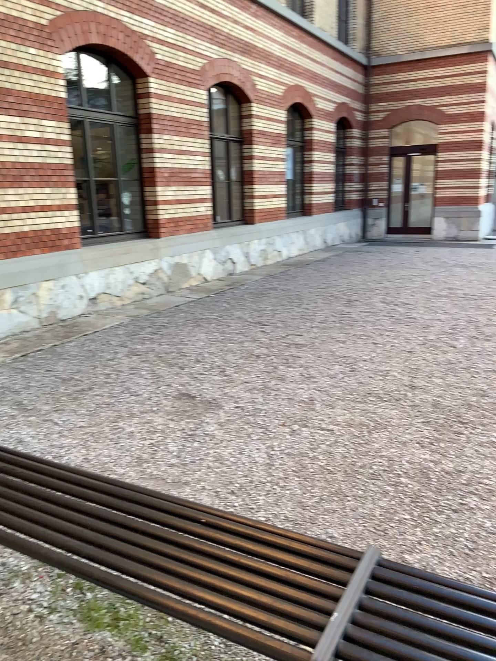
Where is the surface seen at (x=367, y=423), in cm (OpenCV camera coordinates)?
(85, 71, 390)

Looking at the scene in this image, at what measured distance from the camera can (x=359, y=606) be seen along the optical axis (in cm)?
157

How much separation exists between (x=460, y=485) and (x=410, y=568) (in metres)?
1.50

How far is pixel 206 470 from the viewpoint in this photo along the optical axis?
333cm

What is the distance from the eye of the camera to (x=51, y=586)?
7.72 feet

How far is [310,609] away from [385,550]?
1113 millimetres

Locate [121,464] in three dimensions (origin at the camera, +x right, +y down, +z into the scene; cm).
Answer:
(-78, 88, 340)

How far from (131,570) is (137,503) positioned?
426 mm

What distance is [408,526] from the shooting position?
8.87 ft

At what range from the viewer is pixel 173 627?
2104mm

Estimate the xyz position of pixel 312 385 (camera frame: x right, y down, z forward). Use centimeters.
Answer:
(56, 52, 467)

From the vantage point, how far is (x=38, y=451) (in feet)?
11.7

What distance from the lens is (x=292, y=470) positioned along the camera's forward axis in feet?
10.8

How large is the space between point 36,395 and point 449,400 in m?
3.32

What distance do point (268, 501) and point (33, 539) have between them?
54.7 inches

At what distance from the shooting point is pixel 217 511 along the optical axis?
6.70 feet

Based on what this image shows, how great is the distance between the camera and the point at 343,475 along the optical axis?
3.21 metres
